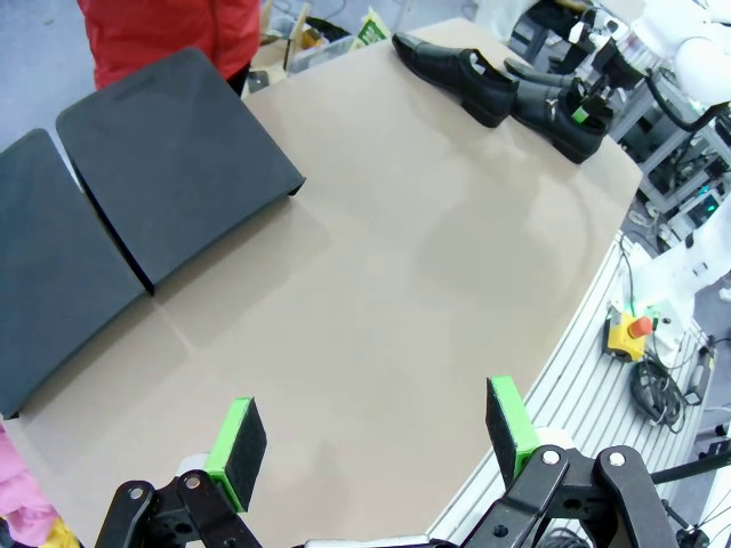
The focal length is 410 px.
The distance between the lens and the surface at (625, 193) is 29.8 in.
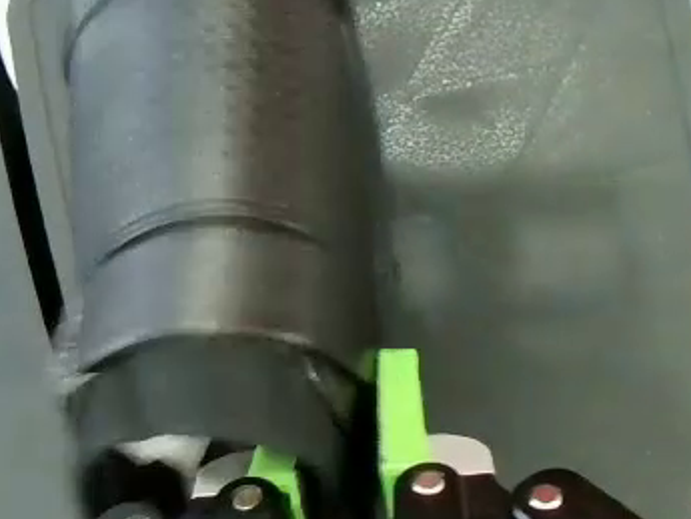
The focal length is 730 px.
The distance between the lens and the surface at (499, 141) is 8.0 in.
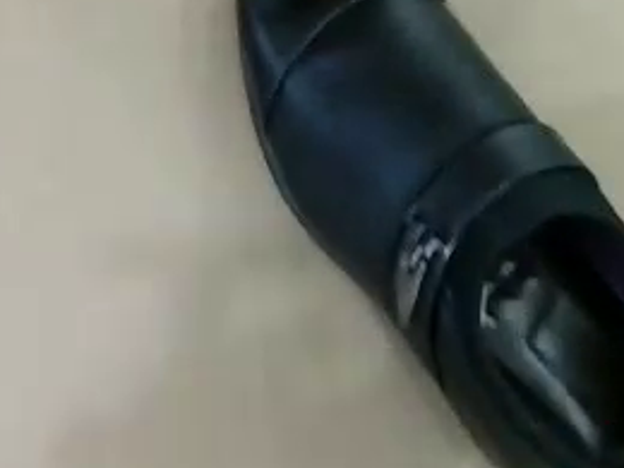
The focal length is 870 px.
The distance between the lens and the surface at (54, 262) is 13.3 in.
